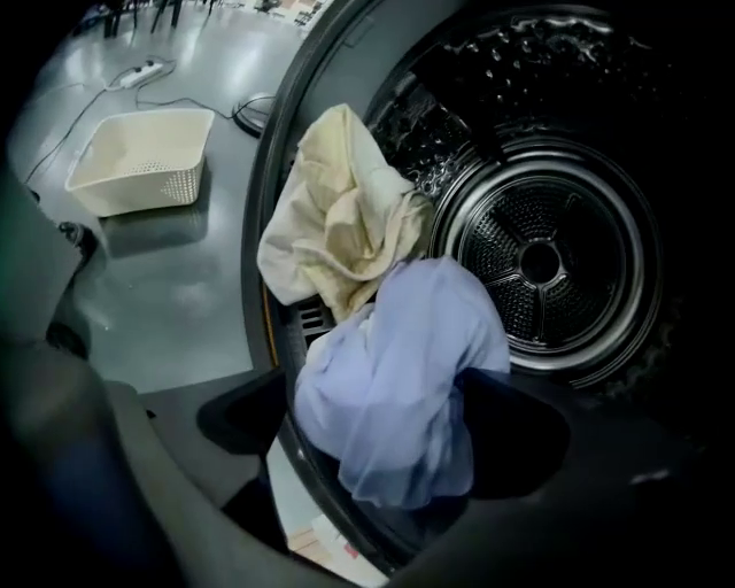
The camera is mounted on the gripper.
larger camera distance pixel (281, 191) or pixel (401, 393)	pixel (281, 191)
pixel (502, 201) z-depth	0.349 m
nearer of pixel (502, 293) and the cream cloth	the cream cloth
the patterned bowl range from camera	no patterned bowl in view
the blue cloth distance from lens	0.064 m
